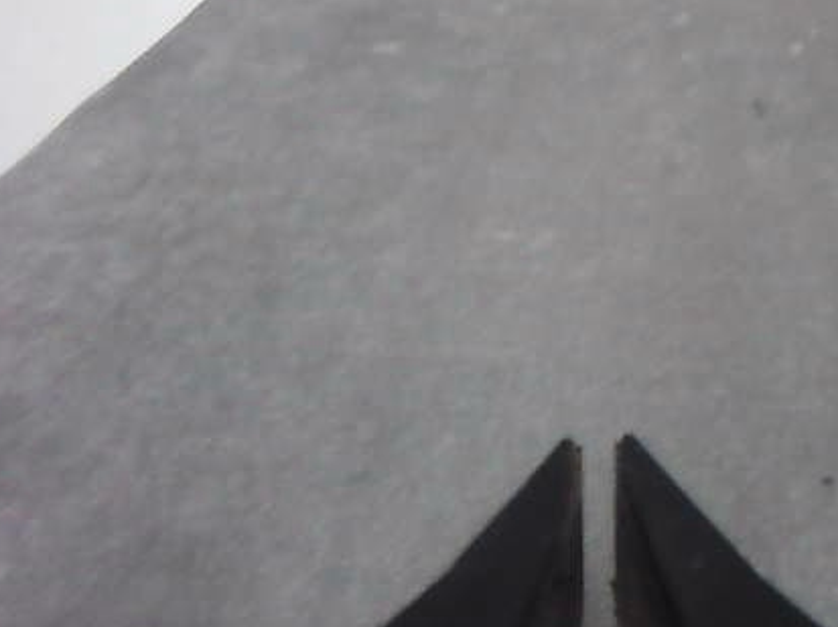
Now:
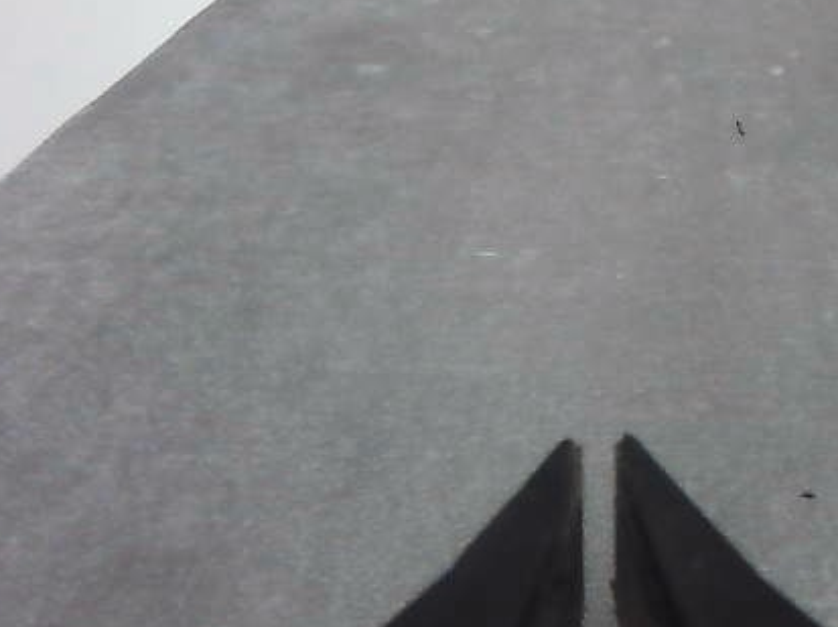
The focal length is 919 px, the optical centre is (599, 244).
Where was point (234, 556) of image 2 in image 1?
[253, 540]
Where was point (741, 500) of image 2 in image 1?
[759, 486]
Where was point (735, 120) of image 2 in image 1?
[754, 100]
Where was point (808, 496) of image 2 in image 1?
[827, 481]
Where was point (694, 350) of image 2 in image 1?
[712, 334]
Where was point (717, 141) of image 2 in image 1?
[735, 121]
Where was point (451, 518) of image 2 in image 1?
[468, 503]
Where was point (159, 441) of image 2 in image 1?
[178, 424]
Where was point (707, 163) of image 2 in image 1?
[724, 143]
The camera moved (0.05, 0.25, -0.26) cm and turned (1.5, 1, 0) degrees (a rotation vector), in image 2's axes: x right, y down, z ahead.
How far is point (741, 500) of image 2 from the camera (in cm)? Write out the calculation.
Match in image 1: (759, 486)
Lens distortion: small
Corrected for the turn = (759, 486) rotated by (-1.5, -1, 0) degrees = (744, 511)
Shift in y = 511 - 500 = 11 px
Pixels from centre = 511 - 244 = 267 px
Depth = (focal length * move down - pixels from centre * move ahead) / shift = (919 * 0.25 - 267 * (-0.26)) / 11 = (229.75 - (-69.42)) / 11 = 299.17 / 11 = 27.2 cm
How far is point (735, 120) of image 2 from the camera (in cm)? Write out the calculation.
Match in image 1: (754, 100)
Lens distortion: small
Corrected for the turn = (754, 100) rotated by (-1.5, -1, 0) degrees = (737, 125)
Shift in y = 125 - 120 = 5 px, too small to triangulate
Depth ~ 49.1 cm
